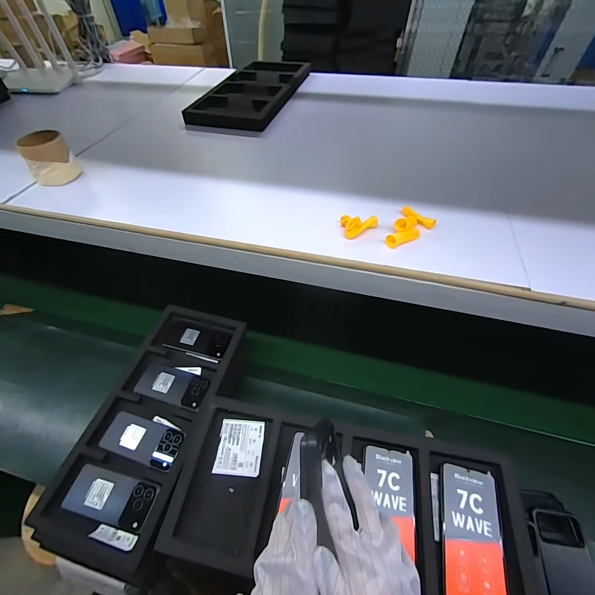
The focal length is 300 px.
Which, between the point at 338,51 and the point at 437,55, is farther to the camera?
the point at 338,51

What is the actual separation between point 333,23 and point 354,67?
25.0 centimetres

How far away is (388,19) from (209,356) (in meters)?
2.065

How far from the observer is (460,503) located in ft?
1.422

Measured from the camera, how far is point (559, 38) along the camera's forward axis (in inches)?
58.06

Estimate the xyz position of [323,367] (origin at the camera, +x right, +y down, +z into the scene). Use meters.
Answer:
(0.082, 0.233, 0.983)

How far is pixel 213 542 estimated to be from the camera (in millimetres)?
406

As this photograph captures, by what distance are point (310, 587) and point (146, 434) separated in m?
0.469

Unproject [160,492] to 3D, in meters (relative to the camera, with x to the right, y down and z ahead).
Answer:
(-0.245, 0.348, 0.514)

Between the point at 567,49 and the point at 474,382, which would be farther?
the point at 567,49

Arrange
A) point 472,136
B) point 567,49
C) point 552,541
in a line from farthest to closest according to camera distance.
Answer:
point 567,49, point 472,136, point 552,541

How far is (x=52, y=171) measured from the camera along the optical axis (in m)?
0.594

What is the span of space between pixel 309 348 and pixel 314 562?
709 mm

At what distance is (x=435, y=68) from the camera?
1642mm

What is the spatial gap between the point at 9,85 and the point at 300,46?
1498mm

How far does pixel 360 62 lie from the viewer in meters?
1.855

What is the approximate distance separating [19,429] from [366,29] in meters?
2.350

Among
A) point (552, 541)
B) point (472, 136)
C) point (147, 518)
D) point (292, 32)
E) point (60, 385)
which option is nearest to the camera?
point (147, 518)

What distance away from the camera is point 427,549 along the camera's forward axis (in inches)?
15.53

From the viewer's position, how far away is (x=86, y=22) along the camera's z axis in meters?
1.150

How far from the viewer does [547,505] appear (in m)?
0.602

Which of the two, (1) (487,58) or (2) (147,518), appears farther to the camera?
(1) (487,58)

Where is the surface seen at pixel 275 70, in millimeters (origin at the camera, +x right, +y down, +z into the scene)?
(-80, -767, 1040)
